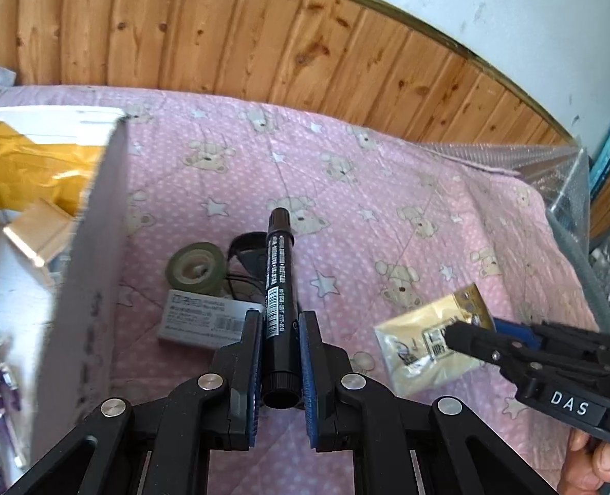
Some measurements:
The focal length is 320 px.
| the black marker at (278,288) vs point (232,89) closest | black marker at (278,288) |
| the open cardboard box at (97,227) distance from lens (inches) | 5.0 |
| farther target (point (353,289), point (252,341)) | point (353,289) |
